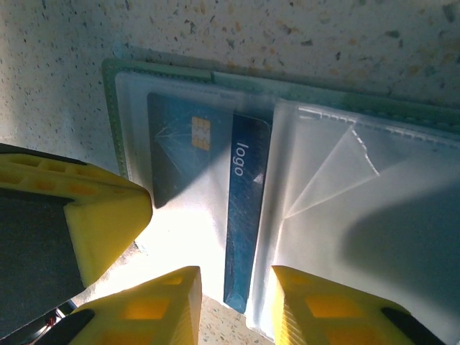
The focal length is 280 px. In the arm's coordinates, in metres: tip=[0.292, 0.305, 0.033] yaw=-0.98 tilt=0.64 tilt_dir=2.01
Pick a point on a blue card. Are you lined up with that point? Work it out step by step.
Blue card: at (244, 215)
Going straight down, the gripper lands at: (264, 251)
Gap right in the image ≈ -0.008 m
Gap up in the image ≈ 0.014 m
Image right, in the arm's axes = (cos(yaw), sin(yaw)) = (cos(-0.98), sin(-0.98)) = (0.557, -0.830)
Image up, in the arm's axes = (-sin(yaw), cos(yaw)) = (0.830, 0.557)
Move = gap right × image right + gap up × image up = -0.008 × (0.557, -0.830) + 0.014 × (0.830, 0.557) = (0.007, 0.014) m
New position = tip + move = (0.292, 0.305) + (0.007, 0.014) = (0.299, 0.319) m
Length of the move = √(0.007² + 0.014²) = 0.016 m
Lined up (within 0.02 m)? 0.016 < 0.02, so yes
